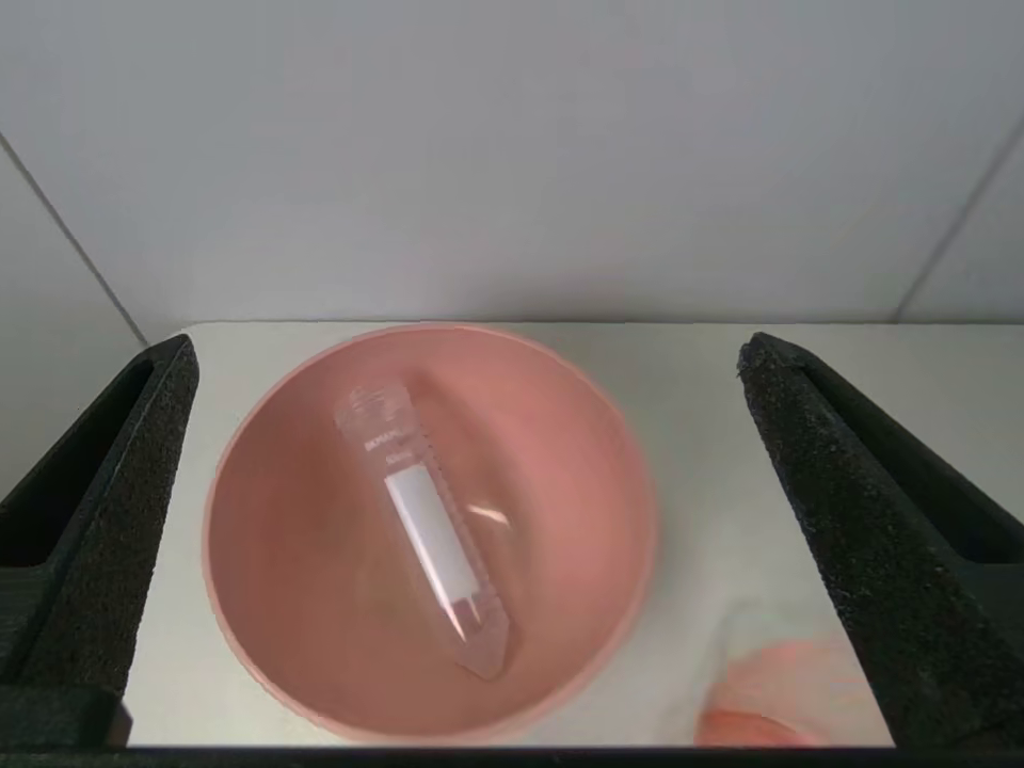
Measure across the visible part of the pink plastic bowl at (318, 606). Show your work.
Actual span ≈ 14.7 cm
Edges: (204, 533), (655, 533)
Apparent span = 655 - 204 = 451 px
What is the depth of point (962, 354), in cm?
31.6
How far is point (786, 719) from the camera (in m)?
0.24
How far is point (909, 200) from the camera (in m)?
0.28
